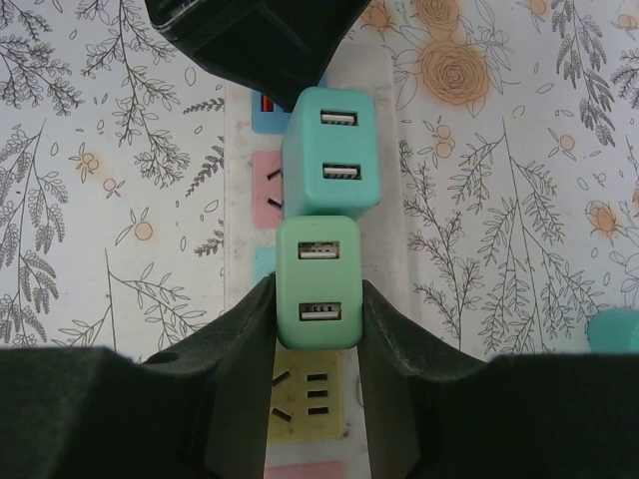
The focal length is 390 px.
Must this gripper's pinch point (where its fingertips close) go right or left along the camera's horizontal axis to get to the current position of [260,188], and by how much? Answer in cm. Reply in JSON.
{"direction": "left", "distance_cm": 2.4}

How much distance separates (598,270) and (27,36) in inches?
12.70

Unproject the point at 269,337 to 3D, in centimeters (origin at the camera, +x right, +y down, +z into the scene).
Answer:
(-1.6, 3.0, 12.0)

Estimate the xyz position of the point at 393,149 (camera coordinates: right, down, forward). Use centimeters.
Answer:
(3.7, -4.6, 20.1)

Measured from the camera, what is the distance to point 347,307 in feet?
0.38

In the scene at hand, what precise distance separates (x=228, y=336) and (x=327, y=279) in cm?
3.7

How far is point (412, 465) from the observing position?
0.217ft

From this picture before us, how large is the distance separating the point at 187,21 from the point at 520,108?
19.9cm

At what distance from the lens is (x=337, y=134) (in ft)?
0.40

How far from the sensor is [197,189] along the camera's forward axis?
0.19 m

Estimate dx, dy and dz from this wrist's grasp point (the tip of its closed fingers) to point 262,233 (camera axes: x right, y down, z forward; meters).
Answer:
(-0.023, -0.021, 0.012)

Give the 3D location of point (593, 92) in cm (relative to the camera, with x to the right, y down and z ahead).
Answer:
(16.6, -8.9, 23.7)

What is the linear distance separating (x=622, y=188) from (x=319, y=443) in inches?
8.72

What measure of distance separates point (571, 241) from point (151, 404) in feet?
0.77

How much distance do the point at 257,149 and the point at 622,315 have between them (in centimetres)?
19.4

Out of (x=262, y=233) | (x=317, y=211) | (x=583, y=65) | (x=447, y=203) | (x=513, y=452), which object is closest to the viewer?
(x=513, y=452)

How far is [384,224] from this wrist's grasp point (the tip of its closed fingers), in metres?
0.06

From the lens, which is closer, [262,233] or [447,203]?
[262,233]

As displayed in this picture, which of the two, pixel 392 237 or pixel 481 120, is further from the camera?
pixel 481 120

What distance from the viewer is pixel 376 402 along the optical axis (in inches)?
3.62

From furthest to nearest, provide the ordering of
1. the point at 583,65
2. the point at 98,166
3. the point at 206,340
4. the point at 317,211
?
the point at 583,65 → the point at 98,166 → the point at 317,211 → the point at 206,340

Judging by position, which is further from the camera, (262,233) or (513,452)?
(262,233)

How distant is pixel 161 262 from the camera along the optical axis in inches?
7.21

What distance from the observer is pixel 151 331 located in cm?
17.7

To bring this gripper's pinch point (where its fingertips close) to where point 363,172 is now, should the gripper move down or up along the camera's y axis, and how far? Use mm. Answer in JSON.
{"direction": "up", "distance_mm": 39}

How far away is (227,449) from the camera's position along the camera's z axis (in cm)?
7.3

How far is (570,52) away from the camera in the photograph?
0.786ft
